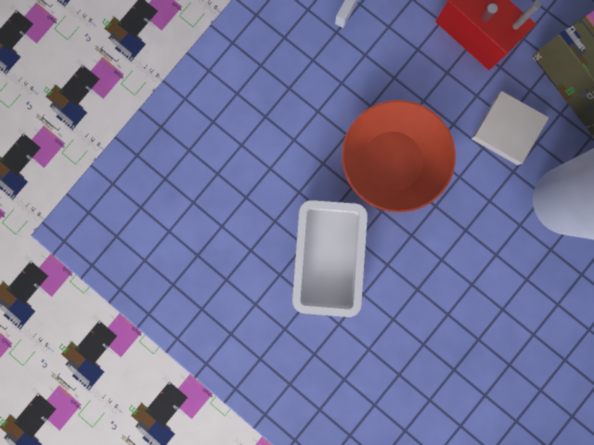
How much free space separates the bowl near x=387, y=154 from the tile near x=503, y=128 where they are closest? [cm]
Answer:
3.2 centimeters
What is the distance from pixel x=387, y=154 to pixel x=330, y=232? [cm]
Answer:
8.6 centimeters
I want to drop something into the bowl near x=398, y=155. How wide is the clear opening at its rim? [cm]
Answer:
9.1 centimeters
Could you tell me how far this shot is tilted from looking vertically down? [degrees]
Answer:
3 deg
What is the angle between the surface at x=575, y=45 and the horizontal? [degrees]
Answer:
1 deg
